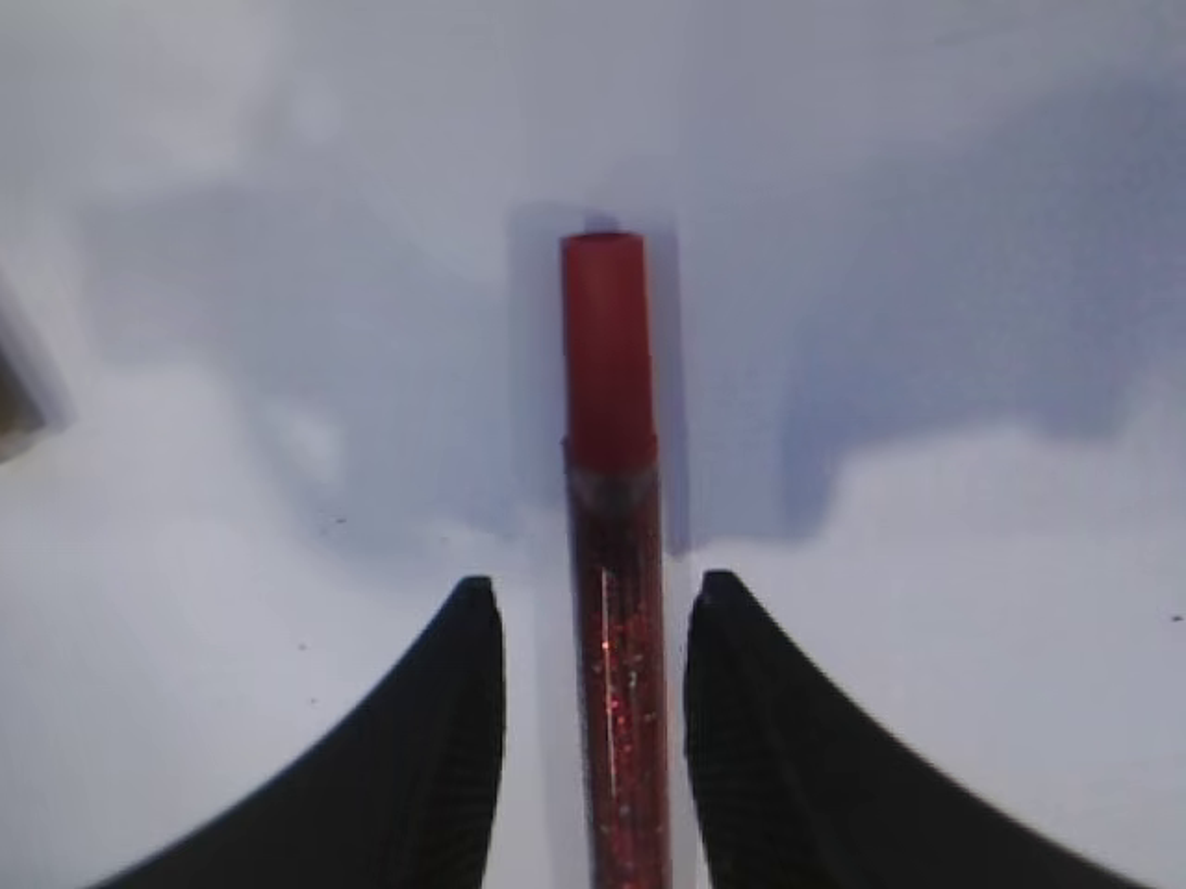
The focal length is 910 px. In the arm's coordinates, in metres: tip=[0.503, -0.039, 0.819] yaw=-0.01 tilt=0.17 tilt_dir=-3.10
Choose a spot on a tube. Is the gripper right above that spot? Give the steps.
Tube: at (610, 371)
Spot straight below the gripper: (603, 538)
Offset right in the picture ~ 0.000 m
Offset up in the picture ~ 0.026 m
Picture right, in the arm's axes = (cos(yaw), sin(yaw)) = (cos(-0.01), sin(-0.01)) = (1.000, -0.010)
Picture up, in the arm's axes = (-sin(yaw), cos(yaw)) = (0.010, 1.000)
Move = offset right * picture right + offset up * picture up = 0.000 * (1.000, -0.010) + 0.026 * (0.010, 1.000) = (0.000, 0.026) m
New position = tip + move = (0.503, -0.039) + (0.000, 0.026) = (0.503, -0.013) m
Length of the move = sqrt(0.000**2 + 0.026**2) = 0.026 m
Lined up (within 0.02 m)? 0.026 >= 0.02, so no
